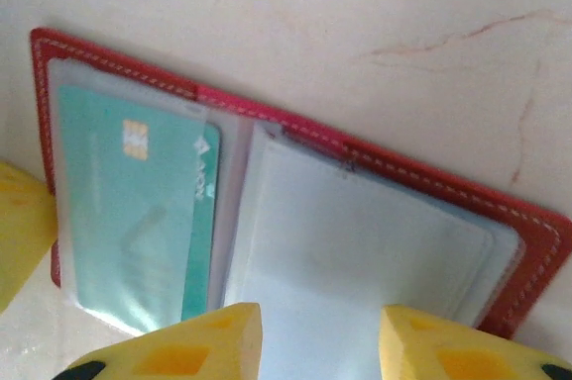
Do you know how far the fingertips are from the red cover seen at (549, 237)? Tell me briefly.

About 5.9 cm.

